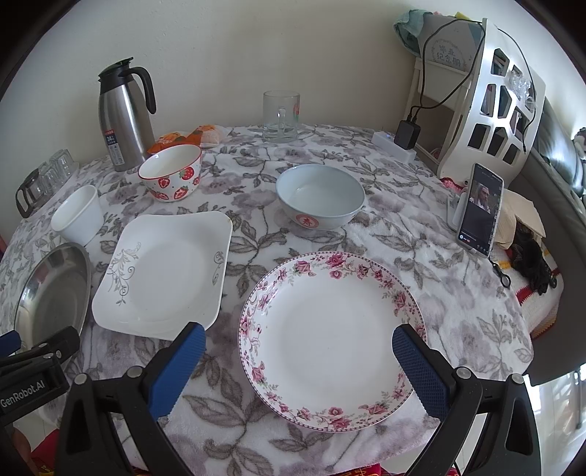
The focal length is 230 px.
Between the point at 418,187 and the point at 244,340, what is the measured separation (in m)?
0.416

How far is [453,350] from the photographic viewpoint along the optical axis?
0.657 ft

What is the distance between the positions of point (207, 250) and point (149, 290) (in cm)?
8.7

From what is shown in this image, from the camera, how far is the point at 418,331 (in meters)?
0.194

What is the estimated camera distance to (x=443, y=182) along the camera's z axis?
422 millimetres

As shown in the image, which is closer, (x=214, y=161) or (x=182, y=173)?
(x=182, y=173)

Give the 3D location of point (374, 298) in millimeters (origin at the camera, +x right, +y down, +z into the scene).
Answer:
(84, 45, 233)

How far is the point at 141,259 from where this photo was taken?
9.60 inches

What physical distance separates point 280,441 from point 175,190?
347 millimetres

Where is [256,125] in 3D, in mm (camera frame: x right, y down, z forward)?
(-117, -379, 555)

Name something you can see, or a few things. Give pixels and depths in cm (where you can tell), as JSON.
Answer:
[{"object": "white plastic rack", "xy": [491, 99]}, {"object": "pale blue bowl", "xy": [321, 196], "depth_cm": 30.3}, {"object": "clear glass mug", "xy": [280, 115]}, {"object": "phone", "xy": [480, 209], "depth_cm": 28.1}, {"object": "strawberry-patterned bowl", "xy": [170, 172]}]

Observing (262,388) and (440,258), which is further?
(440,258)

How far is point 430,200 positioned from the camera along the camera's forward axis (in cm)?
37.0

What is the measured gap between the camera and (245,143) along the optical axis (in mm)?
446

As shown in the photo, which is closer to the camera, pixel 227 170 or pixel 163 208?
pixel 163 208

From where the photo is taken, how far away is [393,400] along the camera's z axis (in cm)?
15.6

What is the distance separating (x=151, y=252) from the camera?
0.826ft

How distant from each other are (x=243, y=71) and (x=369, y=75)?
1.153ft
